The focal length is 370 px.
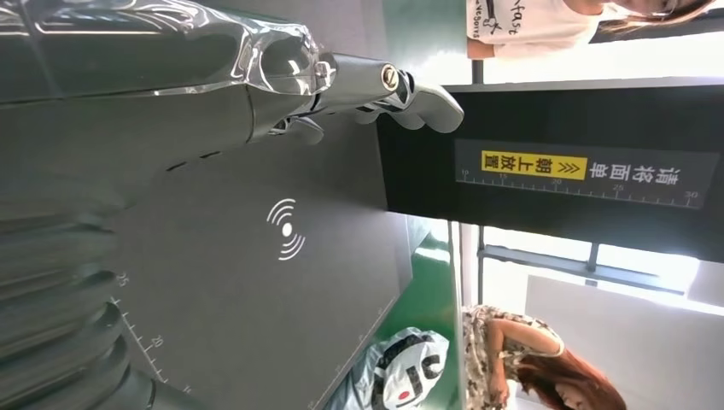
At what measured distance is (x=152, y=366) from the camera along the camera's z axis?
0.22 metres

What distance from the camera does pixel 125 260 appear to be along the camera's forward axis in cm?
20.1
